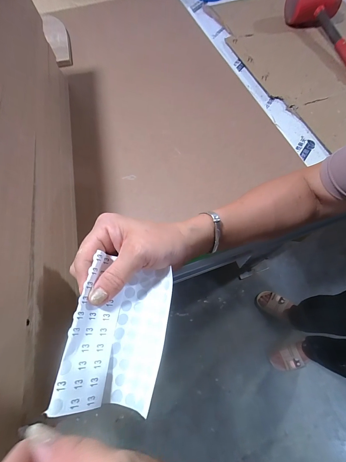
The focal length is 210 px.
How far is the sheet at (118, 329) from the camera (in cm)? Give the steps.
Edge pixels: (99, 250), (56, 418)
Real size: about 14.8 cm
Size in the image = sqrt((99 - 56)^2 + (418 - 250)^2) = 173 px
Distance = focal length * real size / size in the image = 210 * 14.8 / 173 = 18.0 cm
